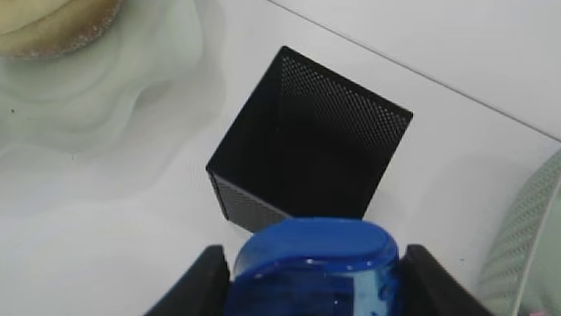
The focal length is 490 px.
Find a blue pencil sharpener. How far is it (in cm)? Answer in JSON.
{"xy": [312, 306], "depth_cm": 10.8}
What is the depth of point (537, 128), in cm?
35.8
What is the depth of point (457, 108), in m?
0.36
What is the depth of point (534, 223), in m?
0.24
